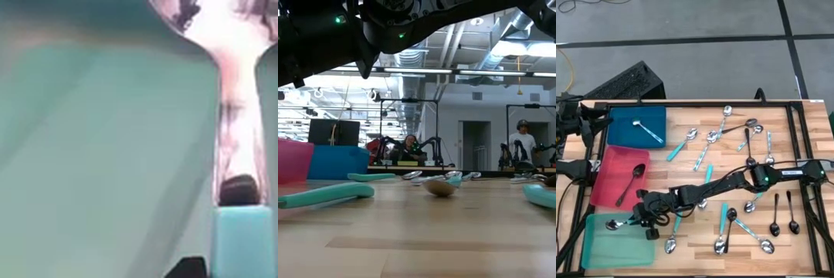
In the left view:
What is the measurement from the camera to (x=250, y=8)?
0.116 metres

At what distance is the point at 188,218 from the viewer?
203 millimetres

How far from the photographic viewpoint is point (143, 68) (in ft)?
0.876

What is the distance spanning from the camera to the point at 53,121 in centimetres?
24.9

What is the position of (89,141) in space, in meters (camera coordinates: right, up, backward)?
(-0.019, -0.001, -0.237)

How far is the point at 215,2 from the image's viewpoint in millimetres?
117

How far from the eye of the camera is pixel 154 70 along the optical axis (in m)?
0.265

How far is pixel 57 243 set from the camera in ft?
0.664

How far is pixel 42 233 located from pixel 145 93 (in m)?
0.079

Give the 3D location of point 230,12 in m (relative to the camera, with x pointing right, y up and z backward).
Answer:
(0.017, 0.024, -0.116)

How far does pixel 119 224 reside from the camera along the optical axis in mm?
205

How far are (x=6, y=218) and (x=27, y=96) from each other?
2.60 inches

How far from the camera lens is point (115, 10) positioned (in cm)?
27.3

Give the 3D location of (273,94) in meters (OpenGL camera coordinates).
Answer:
(0.054, 0.017, -0.242)

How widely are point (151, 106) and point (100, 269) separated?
8.1 centimetres
